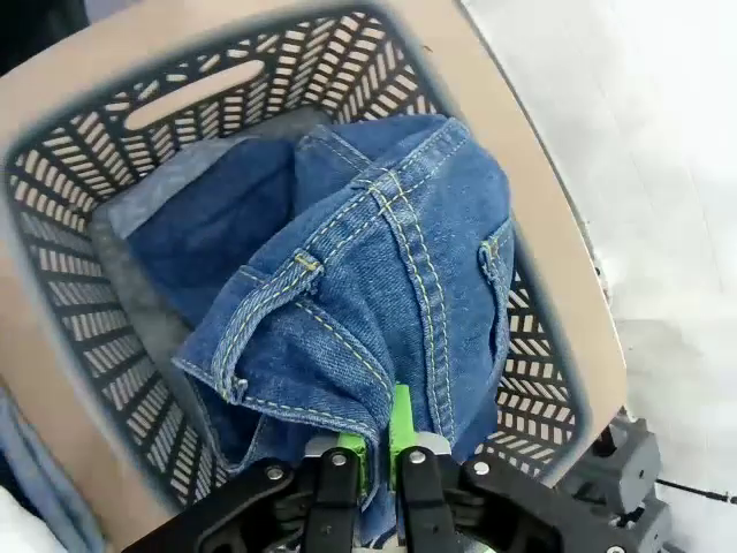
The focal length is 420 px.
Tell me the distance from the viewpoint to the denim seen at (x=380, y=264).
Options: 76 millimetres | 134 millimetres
134 millimetres
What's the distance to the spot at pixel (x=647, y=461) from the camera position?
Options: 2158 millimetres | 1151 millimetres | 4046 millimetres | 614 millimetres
1151 millimetres
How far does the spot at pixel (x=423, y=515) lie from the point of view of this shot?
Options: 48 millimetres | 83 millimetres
83 millimetres
